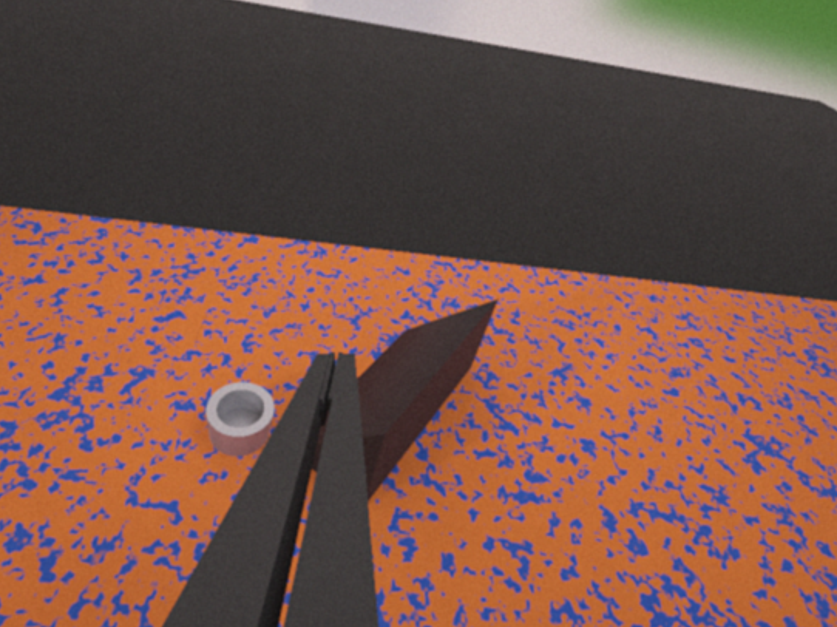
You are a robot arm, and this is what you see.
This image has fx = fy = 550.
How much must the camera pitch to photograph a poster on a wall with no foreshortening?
Roughly 40°
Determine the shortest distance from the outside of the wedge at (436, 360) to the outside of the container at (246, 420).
Roughly 0.010 m
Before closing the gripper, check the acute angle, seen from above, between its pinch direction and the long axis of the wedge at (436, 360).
Roughly 57°
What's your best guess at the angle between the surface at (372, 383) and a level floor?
Roughly 50°
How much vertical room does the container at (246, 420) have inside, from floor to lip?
Roughly 0.013 m
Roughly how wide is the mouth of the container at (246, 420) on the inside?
Roughly 0.021 m
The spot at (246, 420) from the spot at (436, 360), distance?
Roughly 0.095 m
